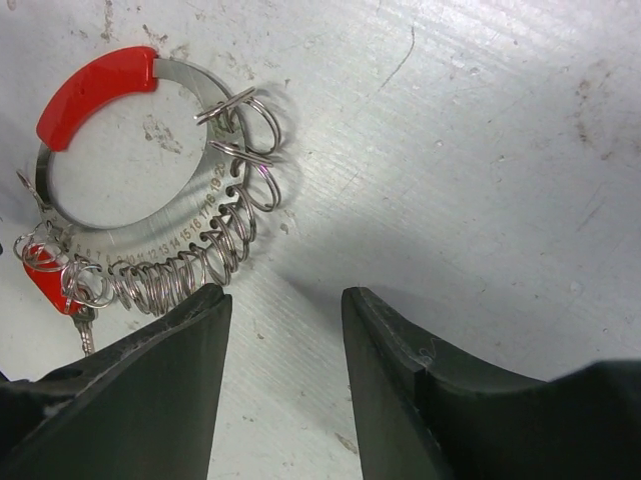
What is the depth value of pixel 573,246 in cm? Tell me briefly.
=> The depth is 12.5cm.
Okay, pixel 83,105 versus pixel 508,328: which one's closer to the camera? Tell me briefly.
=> It looks like pixel 508,328 is nearer.
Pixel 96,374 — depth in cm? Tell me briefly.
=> Maybe 6.9cm.
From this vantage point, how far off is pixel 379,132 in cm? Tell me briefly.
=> I'd estimate 13.8cm.
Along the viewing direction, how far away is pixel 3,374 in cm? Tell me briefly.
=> It's roughly 28.6cm from the lens.
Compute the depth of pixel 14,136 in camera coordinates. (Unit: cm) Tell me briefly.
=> It's 21.1cm away.
